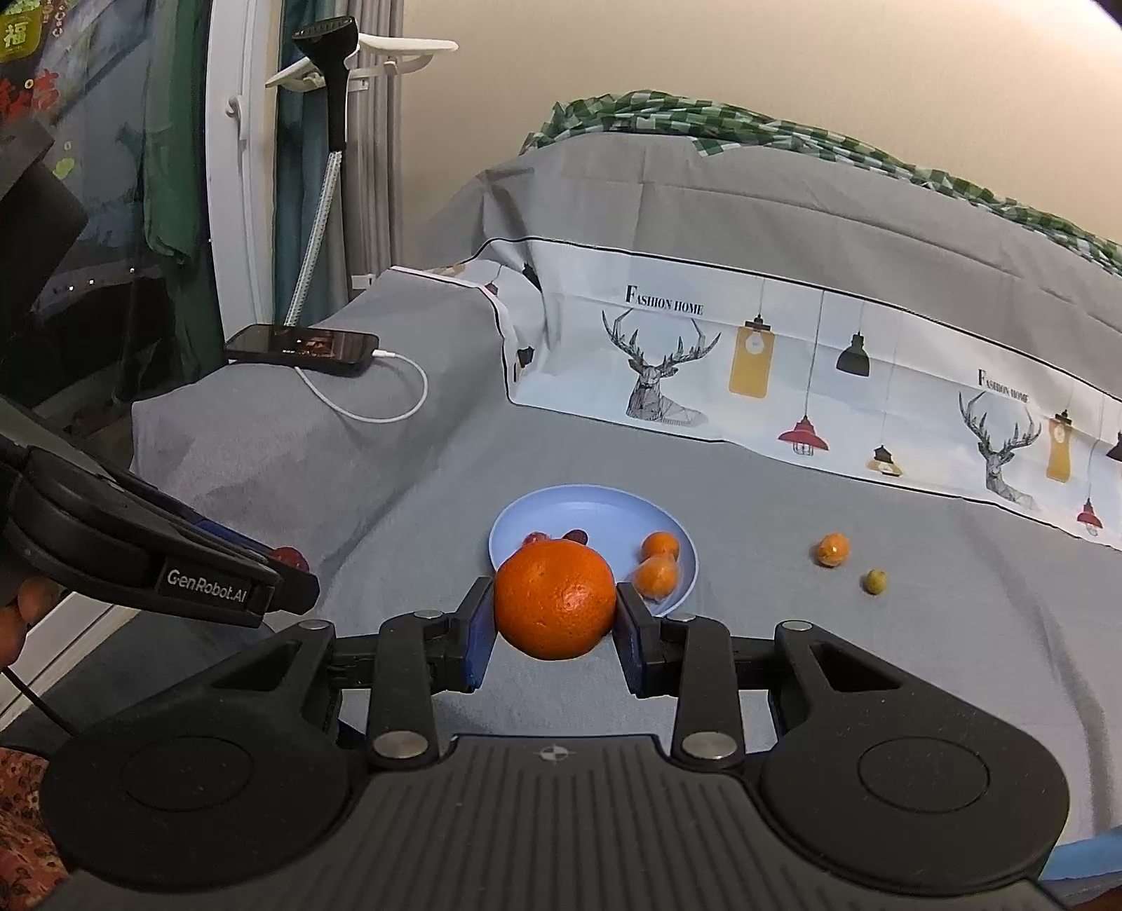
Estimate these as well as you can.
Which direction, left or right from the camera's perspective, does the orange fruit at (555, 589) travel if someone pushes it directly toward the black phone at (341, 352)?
left
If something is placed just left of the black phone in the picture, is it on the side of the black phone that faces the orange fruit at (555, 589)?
no
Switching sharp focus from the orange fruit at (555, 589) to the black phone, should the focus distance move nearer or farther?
farther
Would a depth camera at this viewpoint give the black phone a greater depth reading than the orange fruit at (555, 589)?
yes
